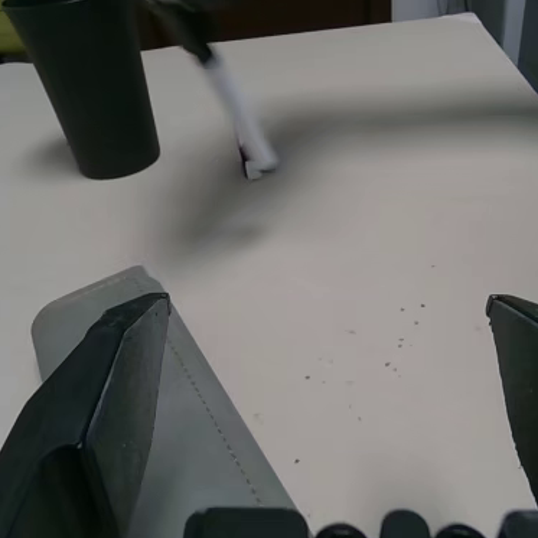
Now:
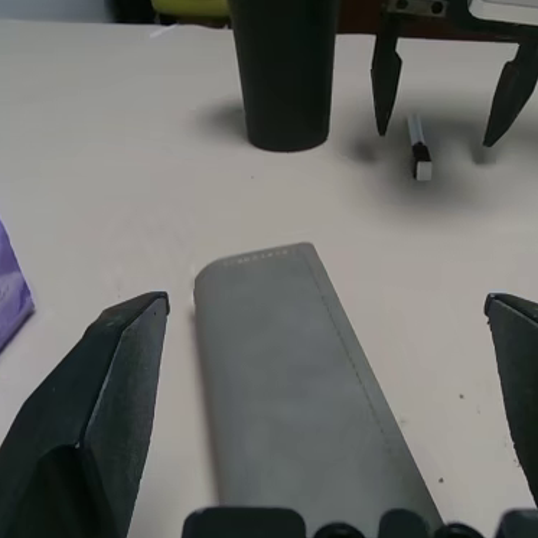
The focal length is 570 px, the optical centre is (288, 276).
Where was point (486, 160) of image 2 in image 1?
[311, 147]
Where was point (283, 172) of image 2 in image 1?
[119, 197]
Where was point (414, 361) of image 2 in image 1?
[262, 353]
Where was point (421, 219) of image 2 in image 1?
[256, 216]
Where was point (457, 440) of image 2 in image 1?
[308, 418]
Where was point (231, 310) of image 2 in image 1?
[68, 350]
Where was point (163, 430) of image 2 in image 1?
hidden
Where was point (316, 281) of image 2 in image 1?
hidden
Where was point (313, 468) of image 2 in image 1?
[161, 483]
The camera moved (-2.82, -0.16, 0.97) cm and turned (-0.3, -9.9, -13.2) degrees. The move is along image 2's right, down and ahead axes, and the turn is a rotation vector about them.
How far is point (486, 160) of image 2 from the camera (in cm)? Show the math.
Match in image 1: (311, 147)
Lens distortion: small
With the camera's turn undone = (311, 147) rotated by (0.3, 9.9, 13.2) degrees = (441, 161)
Shift in x = 441 - 486 = -45 px
Pixels from centre = 441 - 288 = 153 px
Depth = (focal length × move right - pixels from centre × move ahead) / shift = (570 × (-2.82) - 153 × 0.97) / (-45) = (-1607.4 - 148.41) / (-45) = -1755.81 / (-45) = 39.0 cm
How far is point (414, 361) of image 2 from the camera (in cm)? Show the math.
Match in image 1: (262, 353)
Lens distortion: small
With the camera's turn undone = (262, 353) rotated by (0.3, 9.9, 13.2) degrees = (343, 354)
Shift in x = 343 - 414 = -71 px
Pixels from centre = 343 - 288 = 55 px
Depth = (focal length × move right - pixels from centre × move ahead) / shift = (570 × (-2.82) - 55 × 0.97) / (-71) = (-1607.4 - 53.35) / (-71) = -1660.75 / (-71) = 23.4 cm
